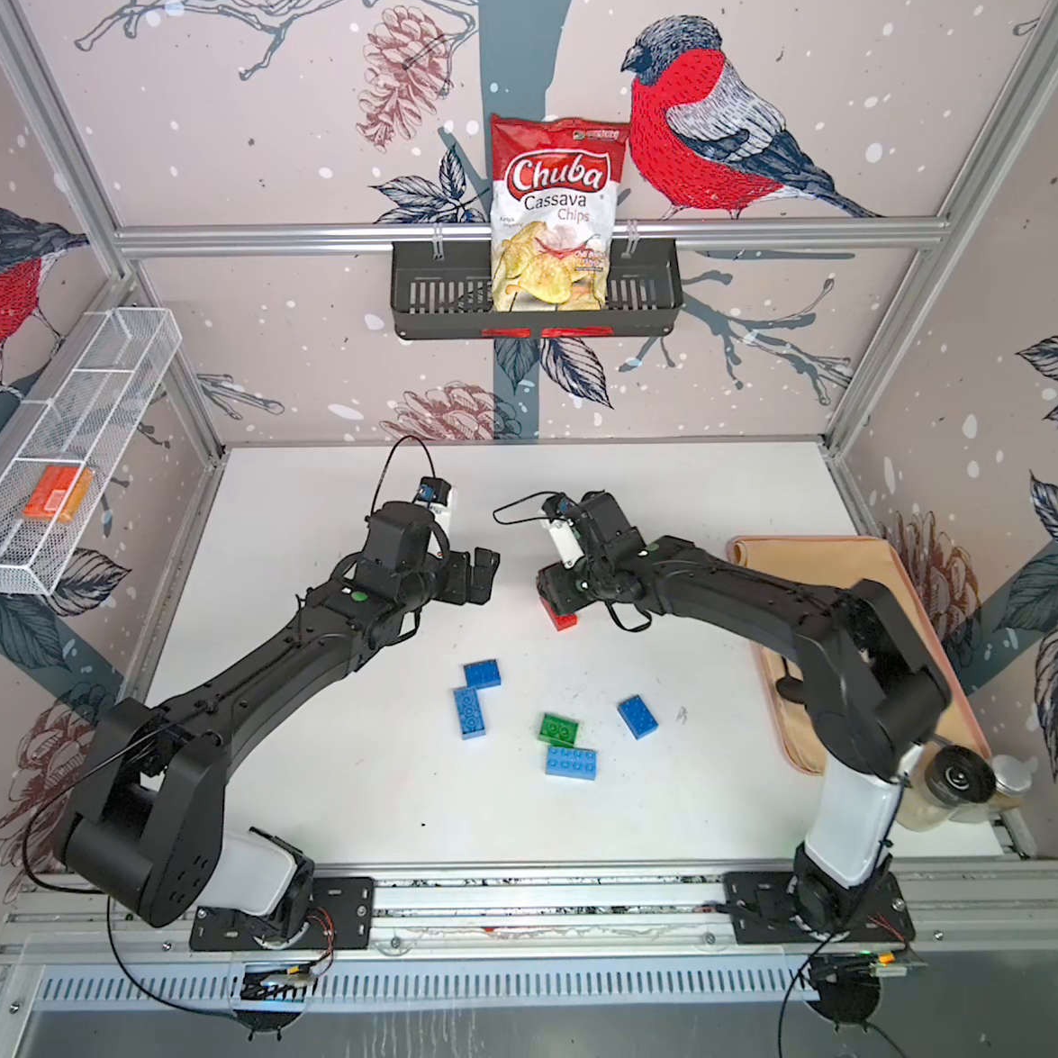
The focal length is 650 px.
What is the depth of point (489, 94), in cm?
84.3
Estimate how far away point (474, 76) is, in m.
0.823
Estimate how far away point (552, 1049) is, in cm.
85.8
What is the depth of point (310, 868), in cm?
68.0
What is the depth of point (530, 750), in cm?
87.0
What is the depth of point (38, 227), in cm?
82.2
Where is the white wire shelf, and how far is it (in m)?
(18, 540), 0.708 m
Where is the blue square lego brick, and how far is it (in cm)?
(632, 711), 88.5 cm
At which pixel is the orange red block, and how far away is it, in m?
(57, 494), 0.724 m
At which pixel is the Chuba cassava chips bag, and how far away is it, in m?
(554, 179), 0.866 m
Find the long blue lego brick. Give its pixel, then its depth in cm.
(471, 725), 88.0 cm
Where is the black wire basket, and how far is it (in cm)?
(434, 289), 96.3 cm
